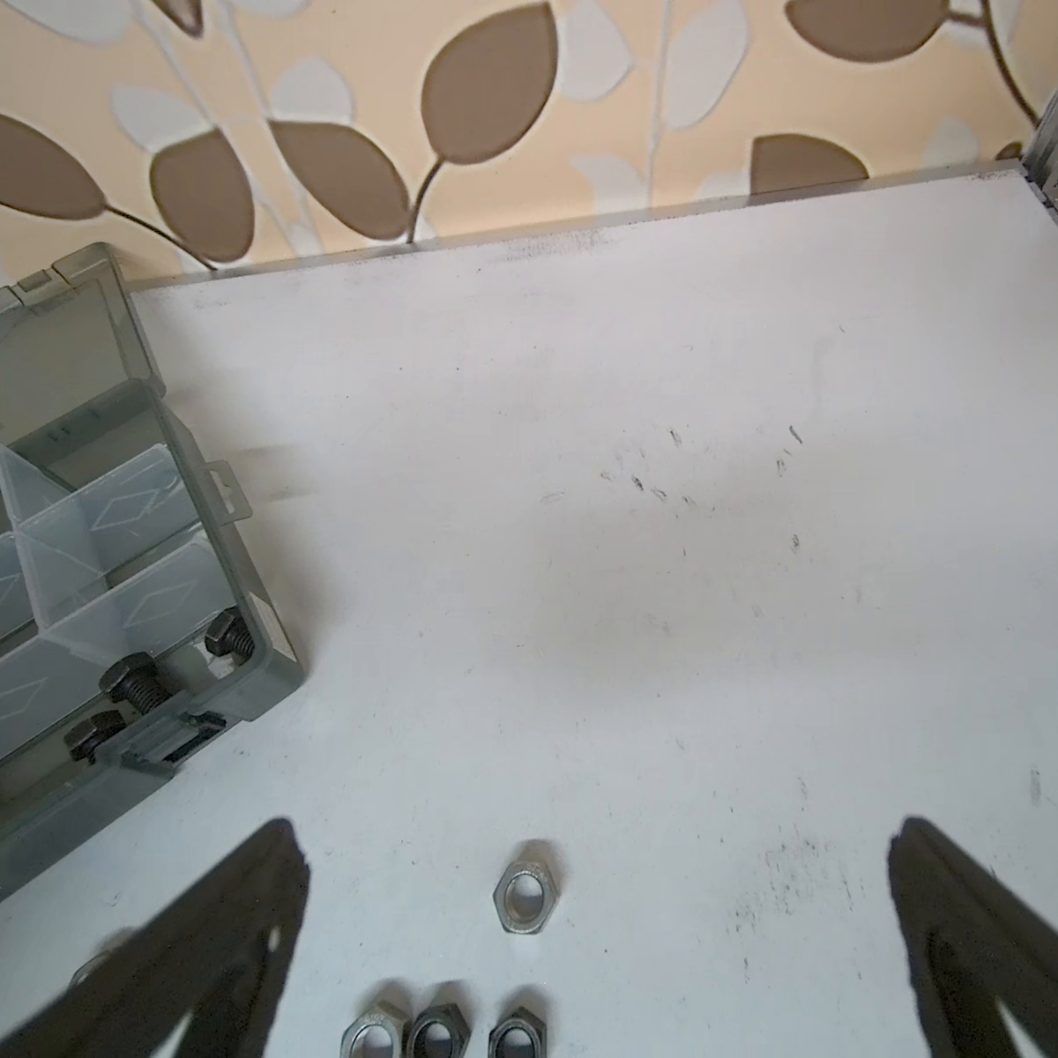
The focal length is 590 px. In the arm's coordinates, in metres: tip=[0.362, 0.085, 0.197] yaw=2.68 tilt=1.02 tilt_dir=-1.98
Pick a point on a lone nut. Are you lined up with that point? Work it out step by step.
Lone nut: at (525, 904)
Where the gripper would land if it went straight down: (626, 889)
Gap right in the picture ≈ -0.043 m
Gap up in the picture ≈ -0.005 m
Picture right, in the arm's axes = (cos(yaw), sin(yaw)) = (cos(2.68), sin(2.68)) = (-0.895, 0.445)
Picture up, in the arm's axes = (-sin(yaw), cos(yaw)) = (-0.445, -0.895)
Move = gap right × picture right + gap up × picture up = -0.043 × (-0.895, 0.445) + (-0.005) × (-0.445, -0.895) = (0.041, -0.015) m
Target = tip + move = (0.362, 0.085) + (0.041, -0.015) = (0.403, 0.070) m
Length of the move = √(0.041² + (-0.015)²) = 0.044 m
Lined up (within 0.02 m)? 0.044 ≥ 0.02, so no
